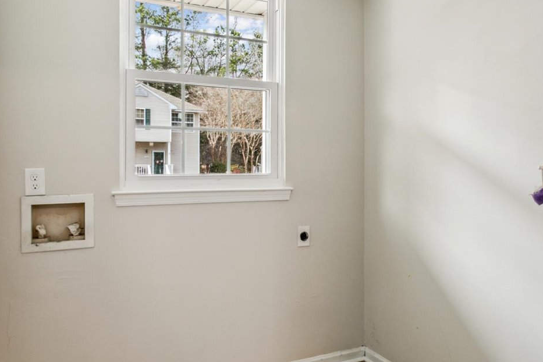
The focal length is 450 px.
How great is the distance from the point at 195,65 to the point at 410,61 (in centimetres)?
123

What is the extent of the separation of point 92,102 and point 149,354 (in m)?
1.33

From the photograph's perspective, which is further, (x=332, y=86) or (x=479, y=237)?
(x=332, y=86)

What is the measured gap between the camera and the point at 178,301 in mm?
2508

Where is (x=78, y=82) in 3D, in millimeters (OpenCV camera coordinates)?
(-934, -483, 2300)

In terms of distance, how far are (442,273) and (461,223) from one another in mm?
303

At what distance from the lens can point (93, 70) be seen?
7.62 feet

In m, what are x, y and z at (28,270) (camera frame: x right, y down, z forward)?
(-1.12, 0.42, 2.24)

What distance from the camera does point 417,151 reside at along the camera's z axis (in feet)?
8.07

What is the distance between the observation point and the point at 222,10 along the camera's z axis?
266 cm

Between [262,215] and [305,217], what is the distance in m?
0.29

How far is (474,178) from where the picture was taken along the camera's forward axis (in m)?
2.08

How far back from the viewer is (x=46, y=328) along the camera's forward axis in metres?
2.27

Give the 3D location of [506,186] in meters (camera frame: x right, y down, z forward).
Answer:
(1.04, 0.02, 1.91)

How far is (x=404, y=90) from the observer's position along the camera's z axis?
2572 millimetres

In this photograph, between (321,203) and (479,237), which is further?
(321,203)

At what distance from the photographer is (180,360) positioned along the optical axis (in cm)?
252

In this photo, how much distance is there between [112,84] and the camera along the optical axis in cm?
236

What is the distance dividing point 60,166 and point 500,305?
2.15 metres

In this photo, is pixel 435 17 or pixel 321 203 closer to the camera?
pixel 435 17

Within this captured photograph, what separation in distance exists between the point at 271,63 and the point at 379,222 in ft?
3.93
